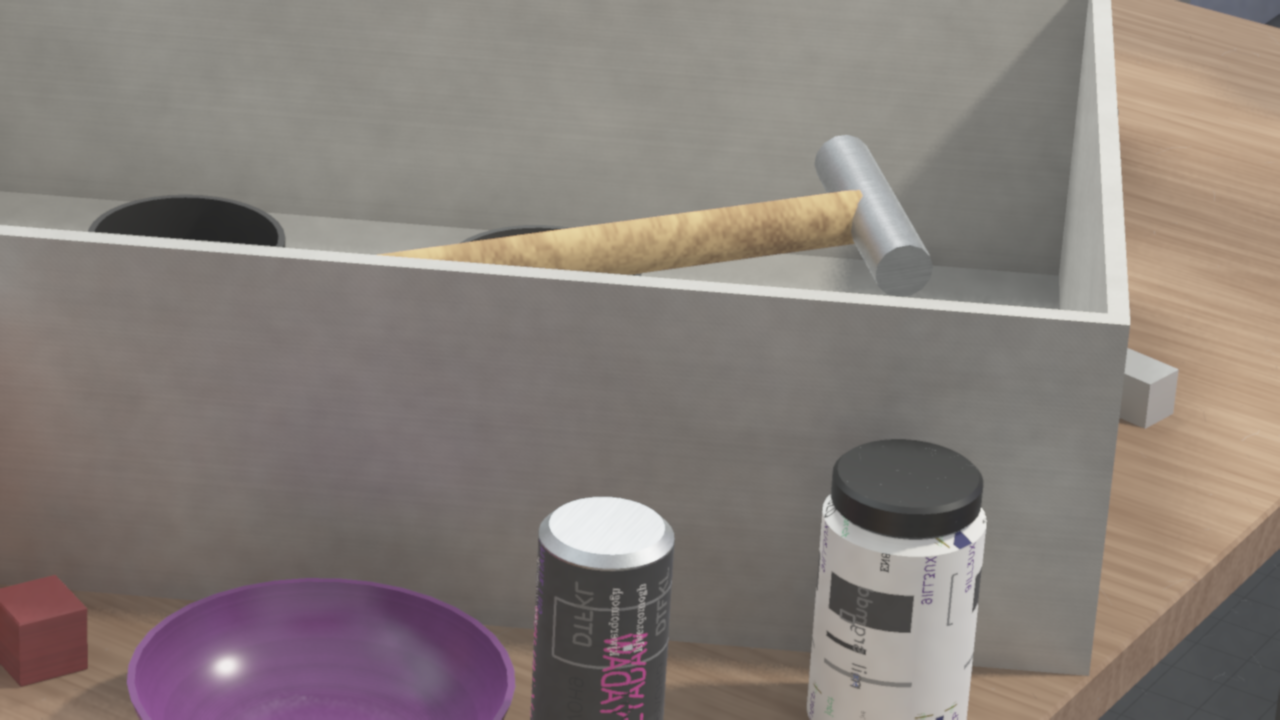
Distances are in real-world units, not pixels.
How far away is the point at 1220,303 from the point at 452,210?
0.399 m

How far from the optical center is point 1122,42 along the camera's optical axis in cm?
241.8

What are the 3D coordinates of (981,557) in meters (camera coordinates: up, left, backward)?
(-0.081, -0.140, -1.688)

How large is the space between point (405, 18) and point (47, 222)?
0.215 meters

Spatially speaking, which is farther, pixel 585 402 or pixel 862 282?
pixel 862 282

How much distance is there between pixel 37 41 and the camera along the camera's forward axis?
2112 millimetres

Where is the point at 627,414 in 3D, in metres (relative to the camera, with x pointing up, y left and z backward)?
(-0.023, 0.005, -1.739)

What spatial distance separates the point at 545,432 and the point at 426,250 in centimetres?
15.0

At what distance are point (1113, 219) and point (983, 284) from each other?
0.321m

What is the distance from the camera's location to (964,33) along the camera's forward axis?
2.069m

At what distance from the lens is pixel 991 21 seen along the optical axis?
81.31 inches

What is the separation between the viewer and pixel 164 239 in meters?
1.728

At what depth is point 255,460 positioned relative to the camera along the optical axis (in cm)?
176.4

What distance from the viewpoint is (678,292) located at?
5.615 feet

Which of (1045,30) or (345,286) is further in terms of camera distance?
(1045,30)

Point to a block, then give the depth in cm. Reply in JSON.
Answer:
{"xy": [42, 631], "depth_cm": 172.1}

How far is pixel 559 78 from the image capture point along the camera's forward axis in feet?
6.883
